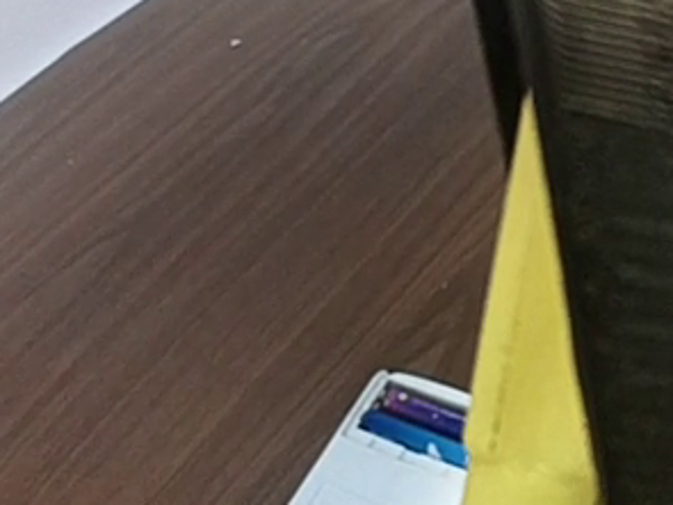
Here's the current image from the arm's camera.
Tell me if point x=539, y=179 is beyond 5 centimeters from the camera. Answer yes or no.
Yes
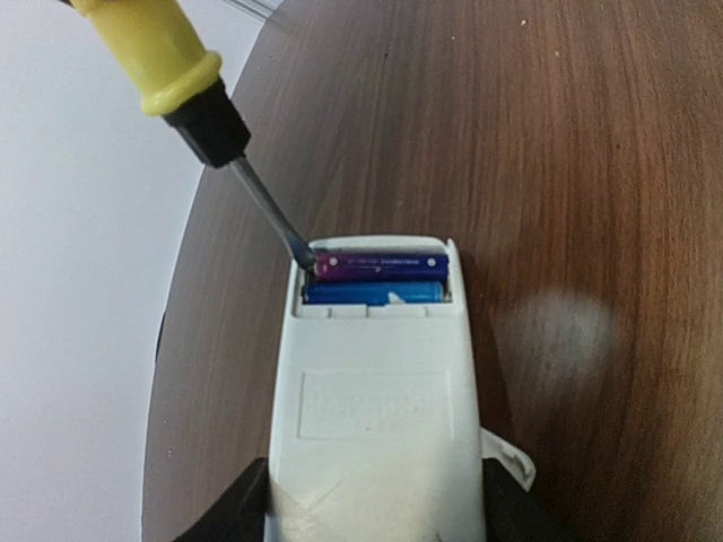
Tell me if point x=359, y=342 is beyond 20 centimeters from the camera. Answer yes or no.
No
